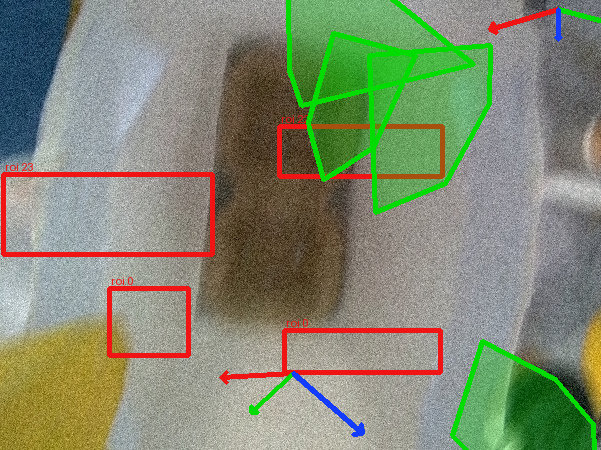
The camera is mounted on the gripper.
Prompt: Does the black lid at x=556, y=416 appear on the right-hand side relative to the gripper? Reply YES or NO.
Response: YES

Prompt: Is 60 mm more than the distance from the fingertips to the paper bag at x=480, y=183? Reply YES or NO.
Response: NO

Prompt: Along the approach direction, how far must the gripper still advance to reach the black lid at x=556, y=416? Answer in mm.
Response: approx. 160 mm

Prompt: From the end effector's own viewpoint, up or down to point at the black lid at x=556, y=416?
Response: down

